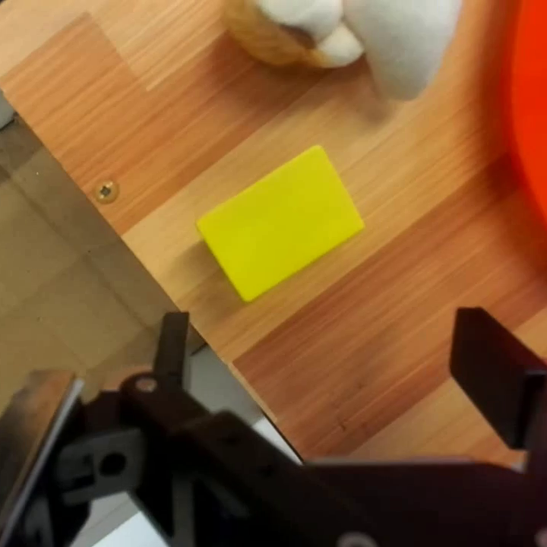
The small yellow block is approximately 2.6 centimetres in width.
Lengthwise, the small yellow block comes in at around 3.9 centimetres.
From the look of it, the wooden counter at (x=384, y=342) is 19.6 centimetres from the camera.
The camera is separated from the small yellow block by 14.8 centimetres.
